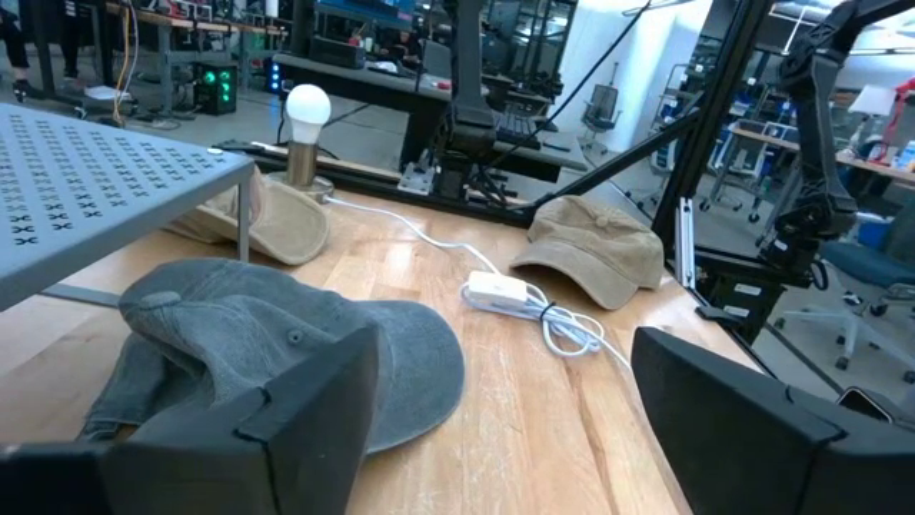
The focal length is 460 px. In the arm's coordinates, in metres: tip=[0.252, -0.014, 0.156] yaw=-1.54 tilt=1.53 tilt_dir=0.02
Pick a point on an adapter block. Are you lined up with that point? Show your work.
Adapter block: pixel (501, 293)
Spot straight below the gripper: below the picture
Offset right in the picture ~ 0.059 m
Offset up in the picture ~ 0.322 m
Picture right, in the arm's axes = (cos(yaw), sin(yaw)) = (cos(-1.54), sin(-1.54)) = (0.031, -1.000)
Picture up, in the arm's axes = (-sin(yaw), cos(yaw)) = (1.000, 0.031)
Move = offset right * picture right + offset up * picture up = 0.059 * (0.031, -1.000) + 0.322 * (1.000, 0.031) = (0.324, -0.049) m
New position = tip + move = (0.252, -0.014) + (0.324, -0.049) = (0.576, -0.063) m
Length of the move = sqrt(0.324**2 + (-0.049)**2) = 0.328 m
Lined up (within 0.02 m)? 0.328 >= 0.02, so no
